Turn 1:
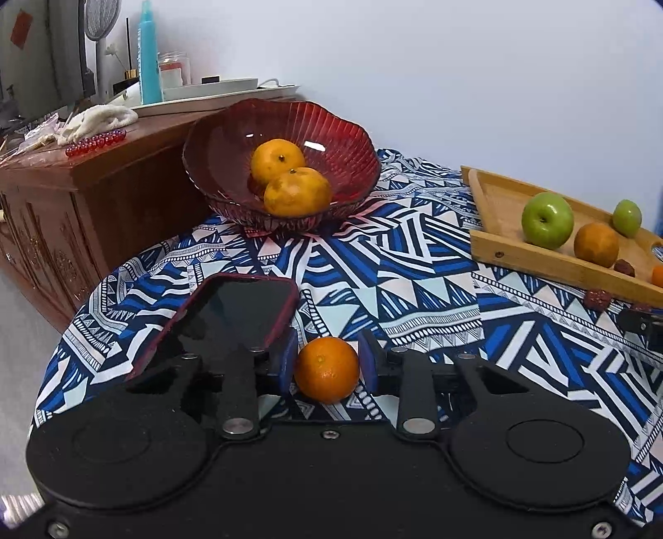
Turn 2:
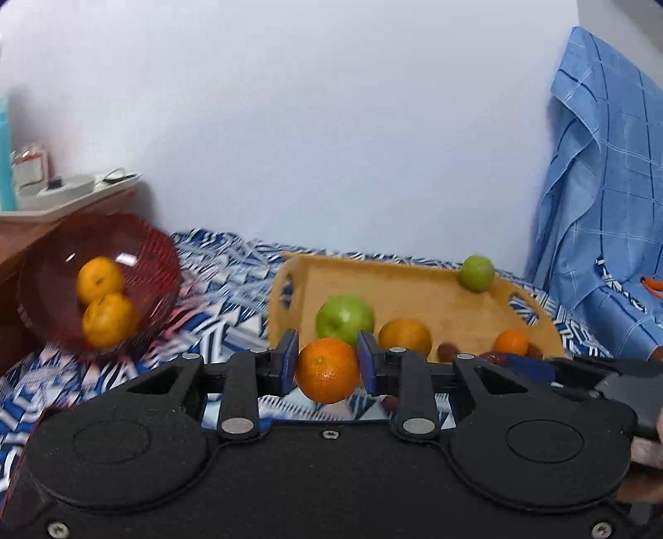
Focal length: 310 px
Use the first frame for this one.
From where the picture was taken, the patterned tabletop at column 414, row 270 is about 246 millimeters away.
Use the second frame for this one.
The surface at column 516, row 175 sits 610 millimeters from the camera.
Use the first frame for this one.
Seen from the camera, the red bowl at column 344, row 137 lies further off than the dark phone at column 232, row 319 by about 178 millimeters.
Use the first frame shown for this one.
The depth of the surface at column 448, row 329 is 192 millimeters.
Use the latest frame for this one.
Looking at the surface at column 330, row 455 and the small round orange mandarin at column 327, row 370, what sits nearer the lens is the surface at column 330, row 455.
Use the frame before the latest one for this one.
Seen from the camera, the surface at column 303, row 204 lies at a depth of 280 millimeters.
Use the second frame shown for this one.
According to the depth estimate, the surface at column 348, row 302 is 286 millimeters from the camera.
